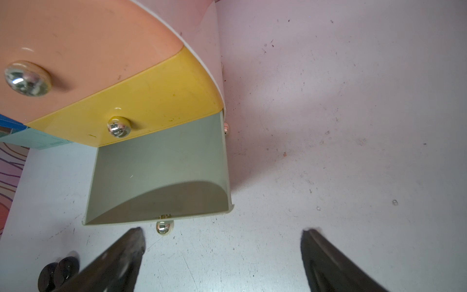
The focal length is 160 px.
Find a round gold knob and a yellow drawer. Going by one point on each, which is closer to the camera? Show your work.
Round gold knob: pixel (119, 125), depth ≈ 18.0 cm
Yellow drawer: pixel (171, 94), depth ≈ 15.6 cm
Depths: 15.6 < 18.0
Closer to the camera: yellow drawer
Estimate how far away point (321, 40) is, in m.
0.27
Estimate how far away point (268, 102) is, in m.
0.28
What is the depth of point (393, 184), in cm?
19.2
